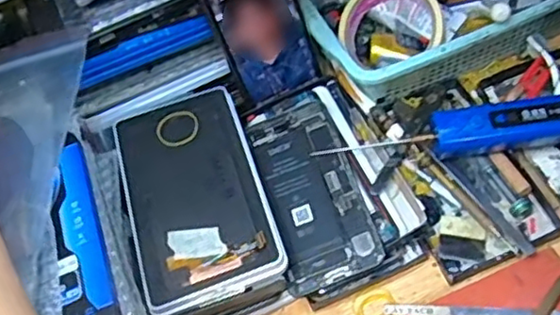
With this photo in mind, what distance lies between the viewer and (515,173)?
491 millimetres

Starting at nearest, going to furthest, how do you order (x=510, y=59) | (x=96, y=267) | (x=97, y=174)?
(x=96, y=267) → (x=97, y=174) → (x=510, y=59)

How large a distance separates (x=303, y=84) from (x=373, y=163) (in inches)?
4.14

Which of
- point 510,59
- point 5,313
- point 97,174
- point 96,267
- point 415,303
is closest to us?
point 5,313

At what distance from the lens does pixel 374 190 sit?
49.4cm

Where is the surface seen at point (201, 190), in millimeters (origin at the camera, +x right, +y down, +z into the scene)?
(-59, 26, 494)

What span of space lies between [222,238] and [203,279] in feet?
0.109

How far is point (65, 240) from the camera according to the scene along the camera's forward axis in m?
0.407

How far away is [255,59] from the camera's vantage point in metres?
0.541

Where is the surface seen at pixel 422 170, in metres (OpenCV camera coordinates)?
(0.117, 0.010, 0.512)

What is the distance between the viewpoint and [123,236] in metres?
0.480

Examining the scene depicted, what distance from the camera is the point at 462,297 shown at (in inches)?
18.13

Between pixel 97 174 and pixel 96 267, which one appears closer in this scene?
pixel 96 267

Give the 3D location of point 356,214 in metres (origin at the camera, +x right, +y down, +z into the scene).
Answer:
(0.059, 0.044, 0.482)

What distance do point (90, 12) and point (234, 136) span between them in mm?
139

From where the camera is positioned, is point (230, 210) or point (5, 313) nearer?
point (5, 313)

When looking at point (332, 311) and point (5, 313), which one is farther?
point (332, 311)

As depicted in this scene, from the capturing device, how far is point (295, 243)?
485mm

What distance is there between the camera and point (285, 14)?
519mm

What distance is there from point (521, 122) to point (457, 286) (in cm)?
13.4

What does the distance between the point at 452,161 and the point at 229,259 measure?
194 mm

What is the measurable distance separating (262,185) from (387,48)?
0.177m

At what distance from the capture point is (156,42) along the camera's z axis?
1.718 feet
